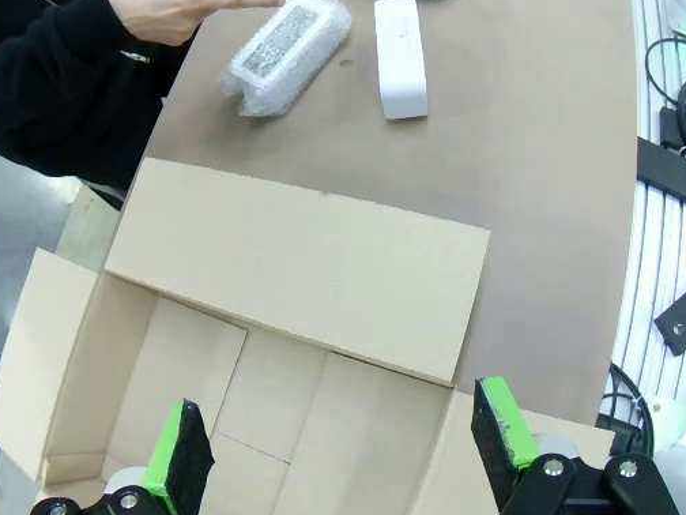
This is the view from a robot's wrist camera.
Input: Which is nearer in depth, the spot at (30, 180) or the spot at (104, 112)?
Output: spot at (104, 112)
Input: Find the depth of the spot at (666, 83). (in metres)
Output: 0.624
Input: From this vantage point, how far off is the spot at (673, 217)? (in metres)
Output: 0.579
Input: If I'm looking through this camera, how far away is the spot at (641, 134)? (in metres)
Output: 0.614
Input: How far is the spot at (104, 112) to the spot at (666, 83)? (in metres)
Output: 0.886
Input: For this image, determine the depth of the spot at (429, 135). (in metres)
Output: 0.530
